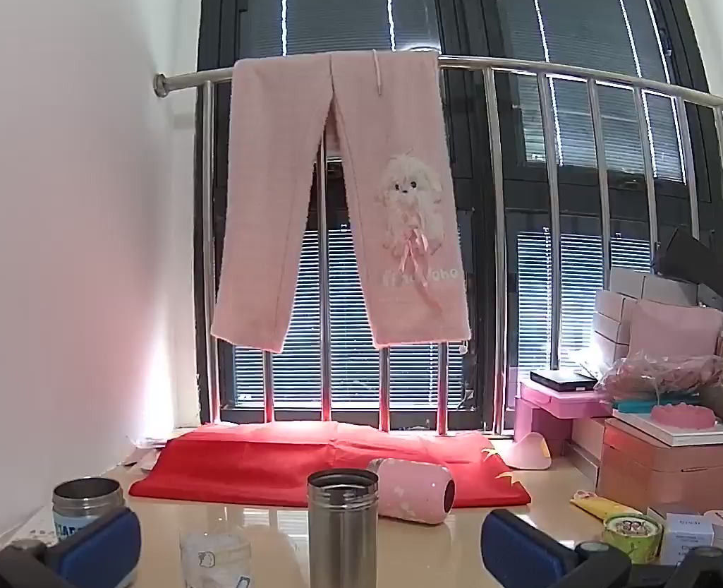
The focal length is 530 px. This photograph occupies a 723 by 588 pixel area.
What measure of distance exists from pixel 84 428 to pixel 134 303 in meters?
0.312

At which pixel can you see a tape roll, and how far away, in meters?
(631, 536), 0.504 meters

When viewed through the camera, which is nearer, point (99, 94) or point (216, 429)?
point (99, 94)

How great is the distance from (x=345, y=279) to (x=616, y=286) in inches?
23.70

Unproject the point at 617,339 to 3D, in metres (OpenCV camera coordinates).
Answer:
(0.501, 0.072, 0.938)

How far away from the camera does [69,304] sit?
2.570 feet

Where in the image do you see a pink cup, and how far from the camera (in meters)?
[414,490], 0.665 meters

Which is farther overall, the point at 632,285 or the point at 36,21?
the point at 632,285

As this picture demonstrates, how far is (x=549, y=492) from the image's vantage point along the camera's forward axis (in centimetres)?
77.1

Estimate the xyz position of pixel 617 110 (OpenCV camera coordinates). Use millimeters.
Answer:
(649, -487, 1170)

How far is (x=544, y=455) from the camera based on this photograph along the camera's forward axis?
36.13 inches

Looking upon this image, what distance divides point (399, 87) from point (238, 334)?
62.9cm

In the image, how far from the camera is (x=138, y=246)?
3.457 feet

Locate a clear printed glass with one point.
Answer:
(217, 577)

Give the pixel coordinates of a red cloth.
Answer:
(311,465)

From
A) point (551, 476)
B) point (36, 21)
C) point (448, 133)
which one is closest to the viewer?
point (36, 21)

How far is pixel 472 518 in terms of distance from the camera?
68.8 cm

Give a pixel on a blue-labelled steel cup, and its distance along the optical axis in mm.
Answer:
(85, 503), 431 mm

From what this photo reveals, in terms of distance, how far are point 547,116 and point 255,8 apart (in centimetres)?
79.9

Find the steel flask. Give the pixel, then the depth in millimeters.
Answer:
(343, 553), 404 millimeters

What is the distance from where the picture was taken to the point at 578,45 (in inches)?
48.60

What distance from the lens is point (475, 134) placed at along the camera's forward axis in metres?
1.182

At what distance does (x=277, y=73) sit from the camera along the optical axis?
3.574 feet
